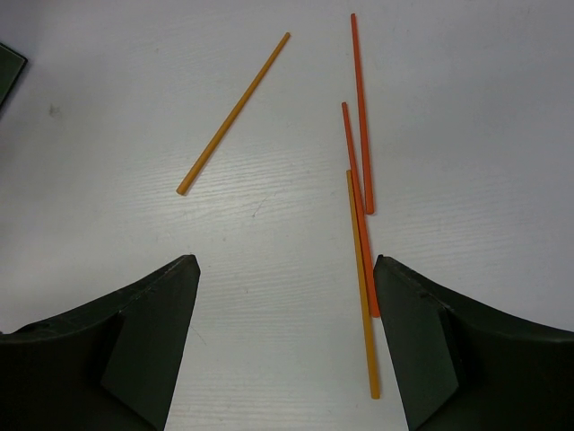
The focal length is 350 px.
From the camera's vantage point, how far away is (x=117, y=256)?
13.91 inches

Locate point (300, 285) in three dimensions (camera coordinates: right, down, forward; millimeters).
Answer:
(14, 62, 305)

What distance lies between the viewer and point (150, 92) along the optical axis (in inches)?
14.52

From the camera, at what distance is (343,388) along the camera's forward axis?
0.939 ft

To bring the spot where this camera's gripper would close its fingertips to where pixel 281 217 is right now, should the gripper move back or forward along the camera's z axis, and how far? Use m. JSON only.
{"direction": "forward", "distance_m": 0.168}

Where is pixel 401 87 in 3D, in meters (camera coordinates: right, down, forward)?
(0.102, -0.110, 0.306)

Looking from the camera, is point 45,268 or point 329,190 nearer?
point 329,190

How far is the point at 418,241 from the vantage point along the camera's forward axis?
0.29 meters

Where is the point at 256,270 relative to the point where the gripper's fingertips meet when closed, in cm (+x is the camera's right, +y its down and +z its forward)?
(-2.5, 3.0, 16.8)

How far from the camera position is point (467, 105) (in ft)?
0.95

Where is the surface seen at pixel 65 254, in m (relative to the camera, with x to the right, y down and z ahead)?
(-0.231, 0.043, 0.369)

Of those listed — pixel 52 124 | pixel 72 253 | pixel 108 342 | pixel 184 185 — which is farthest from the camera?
pixel 52 124

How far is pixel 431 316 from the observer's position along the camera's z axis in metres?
0.09

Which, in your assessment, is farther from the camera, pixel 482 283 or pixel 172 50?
pixel 172 50

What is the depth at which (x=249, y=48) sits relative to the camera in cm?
34.7

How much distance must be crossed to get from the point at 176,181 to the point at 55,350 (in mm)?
301

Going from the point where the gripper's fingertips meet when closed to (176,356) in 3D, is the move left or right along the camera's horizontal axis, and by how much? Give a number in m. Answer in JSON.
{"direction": "left", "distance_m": 0.037}

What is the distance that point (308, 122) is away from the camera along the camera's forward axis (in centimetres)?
32.2

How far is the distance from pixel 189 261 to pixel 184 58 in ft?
0.97

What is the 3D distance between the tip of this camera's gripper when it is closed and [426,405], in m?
0.07

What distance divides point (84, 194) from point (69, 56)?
16.8 centimetres

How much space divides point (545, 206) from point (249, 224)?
0.24 metres

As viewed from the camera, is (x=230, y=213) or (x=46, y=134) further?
(x=46, y=134)

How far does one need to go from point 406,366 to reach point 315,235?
0.20 m

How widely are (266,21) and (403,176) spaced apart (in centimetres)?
20.3

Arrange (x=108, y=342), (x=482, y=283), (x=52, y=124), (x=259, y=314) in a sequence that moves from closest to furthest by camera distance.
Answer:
1. (x=108, y=342)
2. (x=482, y=283)
3. (x=259, y=314)
4. (x=52, y=124)

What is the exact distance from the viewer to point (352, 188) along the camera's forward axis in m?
0.30
